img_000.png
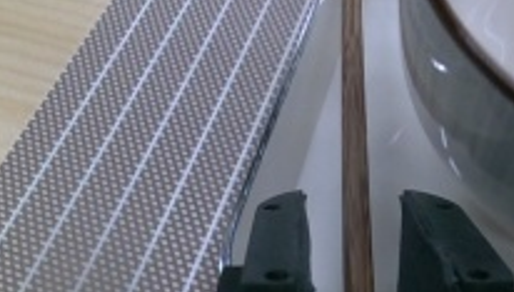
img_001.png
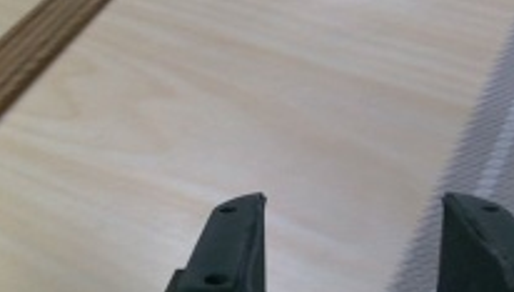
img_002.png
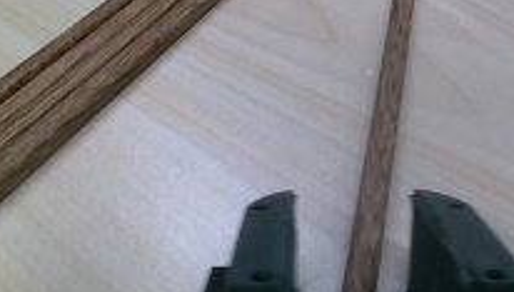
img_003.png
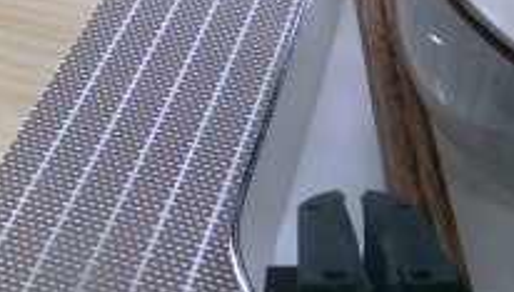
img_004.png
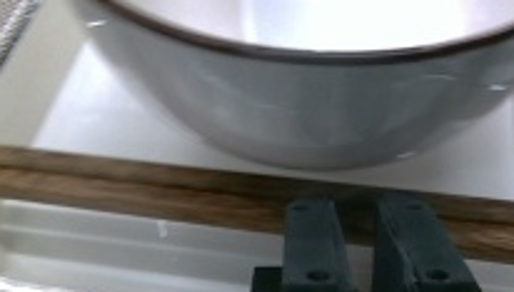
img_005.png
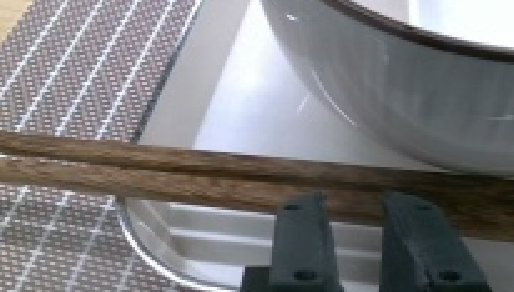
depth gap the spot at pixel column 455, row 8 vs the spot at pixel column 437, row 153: 3.9 cm
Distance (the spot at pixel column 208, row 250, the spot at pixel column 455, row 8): 8.8 cm
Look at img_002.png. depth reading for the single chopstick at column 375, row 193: 11.9 cm
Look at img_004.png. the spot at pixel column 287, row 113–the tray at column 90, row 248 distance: 7.1 cm
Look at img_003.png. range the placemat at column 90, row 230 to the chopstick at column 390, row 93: 8.3 cm
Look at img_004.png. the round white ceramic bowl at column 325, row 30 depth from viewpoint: 14.0 cm
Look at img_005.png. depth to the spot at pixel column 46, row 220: 14.9 cm
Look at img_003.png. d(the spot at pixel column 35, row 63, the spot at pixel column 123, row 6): 3.4 cm
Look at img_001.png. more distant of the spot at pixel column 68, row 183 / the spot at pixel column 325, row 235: the spot at pixel column 68, row 183
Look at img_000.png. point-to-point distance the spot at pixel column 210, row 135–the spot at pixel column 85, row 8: 7.0 cm
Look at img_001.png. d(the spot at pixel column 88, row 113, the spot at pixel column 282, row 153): 7.5 cm
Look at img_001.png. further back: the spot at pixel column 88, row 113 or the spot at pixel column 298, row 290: the spot at pixel column 88, row 113
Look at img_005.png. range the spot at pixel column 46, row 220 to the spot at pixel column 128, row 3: 9.0 cm
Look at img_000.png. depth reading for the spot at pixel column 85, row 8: 19.0 cm
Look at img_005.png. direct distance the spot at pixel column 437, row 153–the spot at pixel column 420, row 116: 0.9 cm
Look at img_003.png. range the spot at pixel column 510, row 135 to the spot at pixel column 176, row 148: 9.3 cm
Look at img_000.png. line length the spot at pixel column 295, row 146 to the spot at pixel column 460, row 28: 7.3 cm
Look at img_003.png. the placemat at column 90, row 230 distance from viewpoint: 14.0 cm
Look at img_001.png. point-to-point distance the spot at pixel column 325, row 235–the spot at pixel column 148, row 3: 13.5 cm
